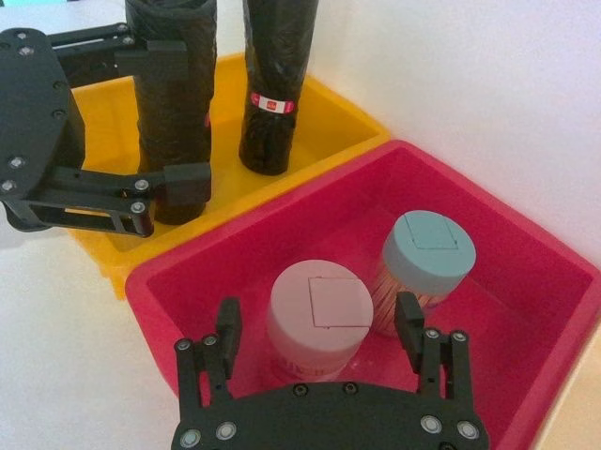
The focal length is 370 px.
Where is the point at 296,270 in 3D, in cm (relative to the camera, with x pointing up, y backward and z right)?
(-2.2, -18.0, -0.3)

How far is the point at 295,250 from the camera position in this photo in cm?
27.7

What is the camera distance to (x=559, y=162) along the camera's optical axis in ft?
0.791

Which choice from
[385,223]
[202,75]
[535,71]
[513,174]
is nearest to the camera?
[202,75]

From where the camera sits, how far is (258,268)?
25.5 centimetres

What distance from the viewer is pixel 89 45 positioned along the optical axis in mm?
171

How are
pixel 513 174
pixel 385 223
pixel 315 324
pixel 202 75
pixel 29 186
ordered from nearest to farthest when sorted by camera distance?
pixel 29 186 → pixel 315 324 → pixel 202 75 → pixel 513 174 → pixel 385 223

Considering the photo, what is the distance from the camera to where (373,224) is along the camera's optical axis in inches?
12.45

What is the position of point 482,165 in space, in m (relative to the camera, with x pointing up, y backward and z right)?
(0.045, -0.276, 0.136)

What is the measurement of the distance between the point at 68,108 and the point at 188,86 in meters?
0.073

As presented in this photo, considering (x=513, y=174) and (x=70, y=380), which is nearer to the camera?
(x=70, y=380)

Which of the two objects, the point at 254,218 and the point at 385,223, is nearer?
the point at 254,218

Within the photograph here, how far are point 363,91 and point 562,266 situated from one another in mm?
203

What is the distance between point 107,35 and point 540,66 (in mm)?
246

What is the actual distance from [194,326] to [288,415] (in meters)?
0.150

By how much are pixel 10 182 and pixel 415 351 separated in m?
0.161

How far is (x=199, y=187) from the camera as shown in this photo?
15.2cm

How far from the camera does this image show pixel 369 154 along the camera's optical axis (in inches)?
11.11

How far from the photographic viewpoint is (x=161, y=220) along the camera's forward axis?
0.286 meters

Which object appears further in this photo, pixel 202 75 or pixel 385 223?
pixel 385 223

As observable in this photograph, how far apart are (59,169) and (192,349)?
8.3 centimetres

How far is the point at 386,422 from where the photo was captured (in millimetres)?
97

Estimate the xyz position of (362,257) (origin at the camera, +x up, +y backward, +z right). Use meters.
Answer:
(-0.026, -0.292, 0.047)
